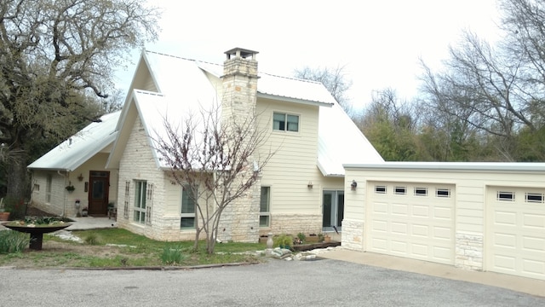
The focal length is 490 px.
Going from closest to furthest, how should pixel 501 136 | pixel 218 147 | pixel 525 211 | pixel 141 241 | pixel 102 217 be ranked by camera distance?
pixel 525 211, pixel 218 147, pixel 141 241, pixel 102 217, pixel 501 136

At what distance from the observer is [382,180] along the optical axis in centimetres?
1384

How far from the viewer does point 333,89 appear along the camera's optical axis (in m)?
48.7

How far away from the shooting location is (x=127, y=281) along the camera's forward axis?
9.47 metres

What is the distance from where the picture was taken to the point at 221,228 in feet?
56.2

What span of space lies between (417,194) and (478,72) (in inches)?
715

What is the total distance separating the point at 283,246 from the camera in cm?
1462

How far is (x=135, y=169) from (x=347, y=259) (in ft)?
30.3

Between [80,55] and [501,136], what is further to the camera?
[501,136]

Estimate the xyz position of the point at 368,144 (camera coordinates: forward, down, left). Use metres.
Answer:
(23.66, -0.43, -4.60)

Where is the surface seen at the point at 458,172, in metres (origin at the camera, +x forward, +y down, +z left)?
(12.15, 0.47, -4.59)

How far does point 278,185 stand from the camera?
1945 cm

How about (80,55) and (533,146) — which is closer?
(80,55)

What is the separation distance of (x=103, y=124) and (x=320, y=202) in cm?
1507

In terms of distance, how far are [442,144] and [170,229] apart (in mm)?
22923

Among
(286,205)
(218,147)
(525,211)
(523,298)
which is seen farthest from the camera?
(286,205)

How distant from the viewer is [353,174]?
14547 millimetres

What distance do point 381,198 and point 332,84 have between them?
3594 cm

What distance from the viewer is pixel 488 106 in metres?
28.2

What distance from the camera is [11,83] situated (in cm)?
2011

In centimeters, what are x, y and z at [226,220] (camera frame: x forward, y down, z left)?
(1727, 234, 163)

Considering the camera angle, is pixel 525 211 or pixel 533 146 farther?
pixel 533 146

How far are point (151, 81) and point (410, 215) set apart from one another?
1271 centimetres
